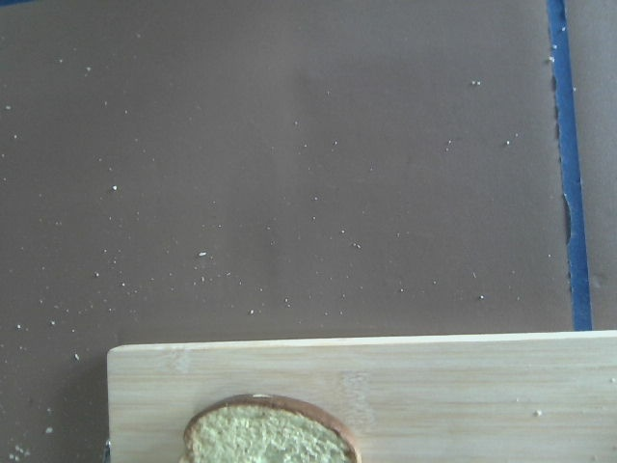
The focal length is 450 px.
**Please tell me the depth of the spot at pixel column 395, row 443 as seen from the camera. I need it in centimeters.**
approx. 25.8cm

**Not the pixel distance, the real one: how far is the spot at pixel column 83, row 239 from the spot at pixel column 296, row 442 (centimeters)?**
approx. 20.3cm

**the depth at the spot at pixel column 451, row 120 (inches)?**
approx. 11.0in

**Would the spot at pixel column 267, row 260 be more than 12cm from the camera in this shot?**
yes

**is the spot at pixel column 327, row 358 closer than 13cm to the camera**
no

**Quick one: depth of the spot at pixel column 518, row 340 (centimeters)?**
approx. 25.1cm

